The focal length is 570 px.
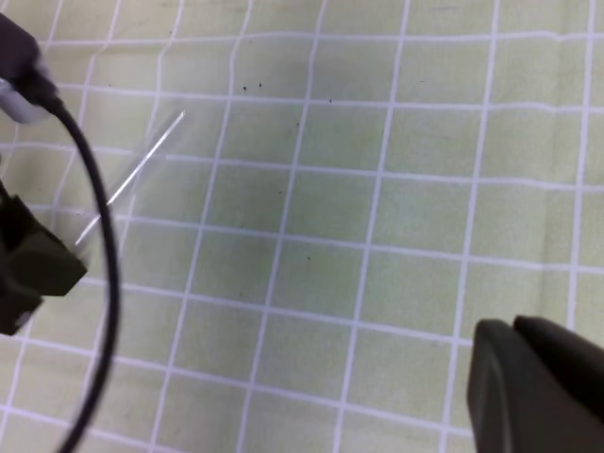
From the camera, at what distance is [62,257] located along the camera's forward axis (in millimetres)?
305

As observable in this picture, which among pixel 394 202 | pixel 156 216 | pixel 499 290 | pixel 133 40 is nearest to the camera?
pixel 499 290

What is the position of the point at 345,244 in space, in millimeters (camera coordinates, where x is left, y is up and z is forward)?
(-28, -1, 295)

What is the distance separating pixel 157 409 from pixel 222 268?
0.262 feet

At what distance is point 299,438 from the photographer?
0.907 ft

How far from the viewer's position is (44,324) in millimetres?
328

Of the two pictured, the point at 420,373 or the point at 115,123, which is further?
the point at 115,123

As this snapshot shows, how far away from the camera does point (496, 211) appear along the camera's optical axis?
0.912 ft

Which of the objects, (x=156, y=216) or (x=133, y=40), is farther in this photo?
(x=133, y=40)

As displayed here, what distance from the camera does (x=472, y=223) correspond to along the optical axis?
28.0 centimetres

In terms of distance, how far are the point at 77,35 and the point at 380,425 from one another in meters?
0.30

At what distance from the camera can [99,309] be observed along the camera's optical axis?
12.67 inches

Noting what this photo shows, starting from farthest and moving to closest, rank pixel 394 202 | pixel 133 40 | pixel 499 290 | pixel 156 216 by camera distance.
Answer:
1. pixel 133 40
2. pixel 156 216
3. pixel 394 202
4. pixel 499 290

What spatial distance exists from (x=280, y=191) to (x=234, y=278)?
5.4 centimetres

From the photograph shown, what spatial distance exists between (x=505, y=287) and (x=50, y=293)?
0.23 meters

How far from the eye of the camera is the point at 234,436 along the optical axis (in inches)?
11.22

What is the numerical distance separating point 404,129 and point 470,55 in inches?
2.02

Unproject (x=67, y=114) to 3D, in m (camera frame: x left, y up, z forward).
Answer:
(0.137, 0.078, 0.354)

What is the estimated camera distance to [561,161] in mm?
275

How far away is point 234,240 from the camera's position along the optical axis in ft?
1.02

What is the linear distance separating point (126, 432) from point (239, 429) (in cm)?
6.2

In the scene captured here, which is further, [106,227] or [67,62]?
[67,62]

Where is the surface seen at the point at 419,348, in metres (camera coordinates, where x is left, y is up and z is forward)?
(-0.060, -0.050, 0.272)
